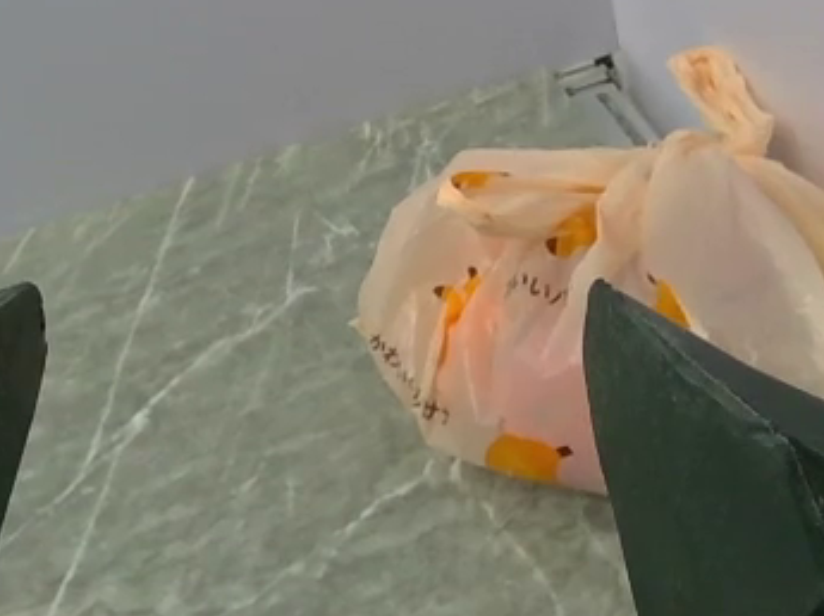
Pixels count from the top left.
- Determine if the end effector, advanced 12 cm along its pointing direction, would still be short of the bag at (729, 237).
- yep
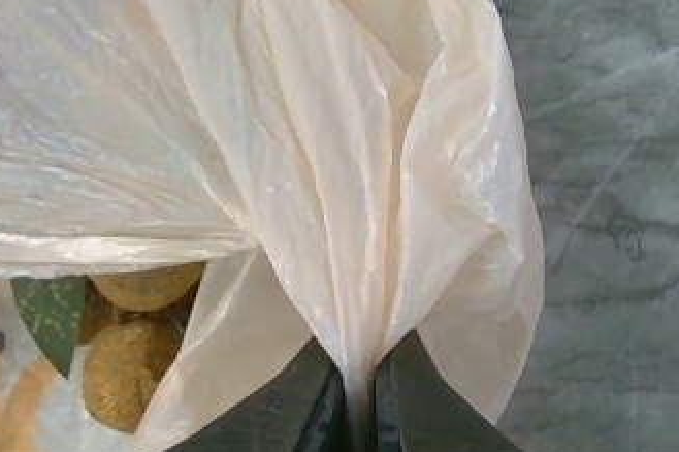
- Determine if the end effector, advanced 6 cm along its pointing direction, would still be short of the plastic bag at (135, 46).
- nope
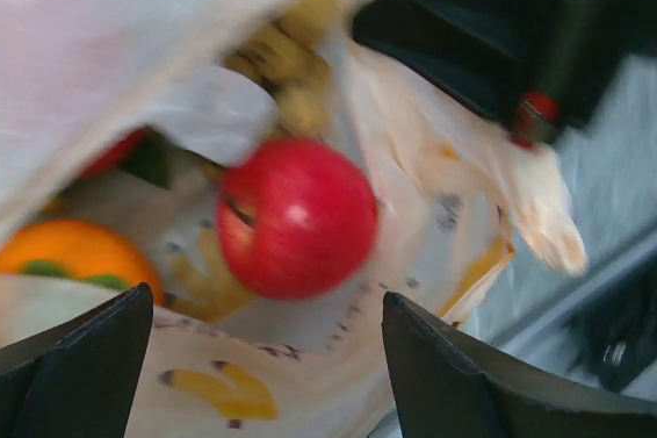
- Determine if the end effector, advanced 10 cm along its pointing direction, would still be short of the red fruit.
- nope
